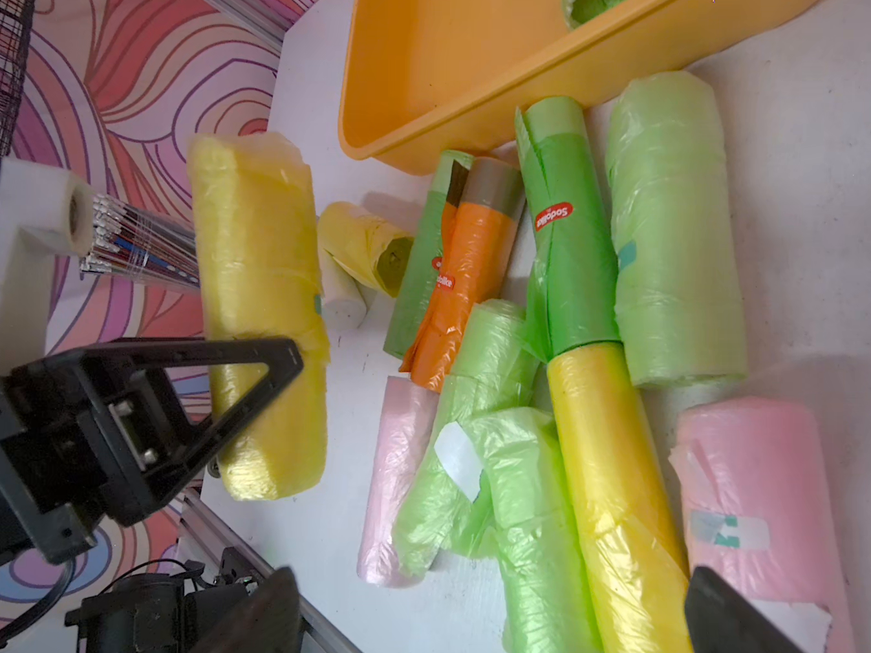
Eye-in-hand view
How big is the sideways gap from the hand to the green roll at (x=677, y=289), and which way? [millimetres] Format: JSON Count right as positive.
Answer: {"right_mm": 80}
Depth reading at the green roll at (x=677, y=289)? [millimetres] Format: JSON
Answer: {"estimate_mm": 190}
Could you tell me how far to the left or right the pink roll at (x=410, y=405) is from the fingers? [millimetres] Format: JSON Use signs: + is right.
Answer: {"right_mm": -57}
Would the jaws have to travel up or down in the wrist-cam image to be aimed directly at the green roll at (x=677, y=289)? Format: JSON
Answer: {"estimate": "up"}
